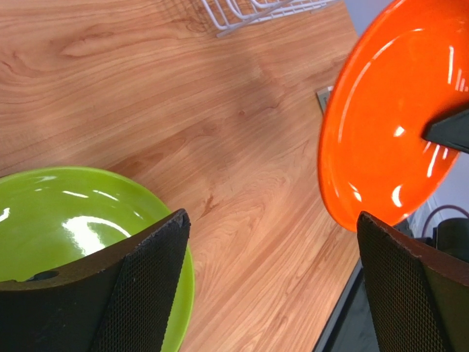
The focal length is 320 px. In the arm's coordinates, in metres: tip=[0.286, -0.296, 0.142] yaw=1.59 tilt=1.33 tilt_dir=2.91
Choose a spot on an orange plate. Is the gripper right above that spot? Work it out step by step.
Orange plate: pixel (396, 110)
Spot straight below the gripper: (146, 246)
Gap right in the image ≈ 0.076 m
Gap up in the image ≈ 0.078 m
Image right, in the arm's axes = (cos(yaw), sin(yaw)) = (cos(1.59), sin(1.59)) = (-0.019, 1.000)
Image up, in the arm's axes = (-sin(yaw), cos(yaw)) = (-1.000, -0.019)
Move = gap right * image right + gap up * image up = 0.076 * (-0.019, 1.000) + 0.078 * (-1.000, -0.019) = (-0.079, 0.075) m
Target = tip + move = (0.286, -0.296) + (-0.079, 0.075) = (0.207, -0.221) m
Distance to move = sqrt((-0.079)^2 + 0.075^2) = 0.109 m
Lined up (within 0.02 m)? 0.109 >= 0.02, so no
